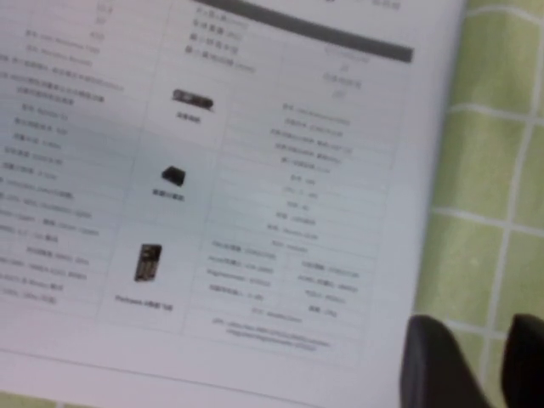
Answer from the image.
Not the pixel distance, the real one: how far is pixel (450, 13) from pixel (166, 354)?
Straight line: 16.9 cm.
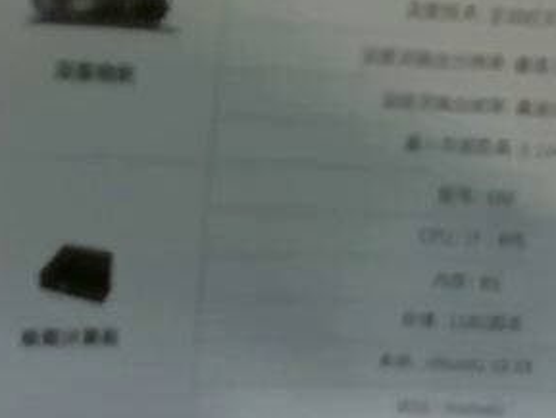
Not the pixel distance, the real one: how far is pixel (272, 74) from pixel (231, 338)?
Straight line: 3.2 cm.
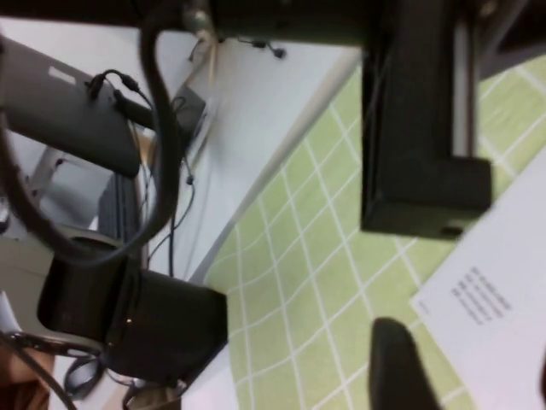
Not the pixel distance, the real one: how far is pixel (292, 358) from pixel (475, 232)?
Straight line: 17.1 cm.
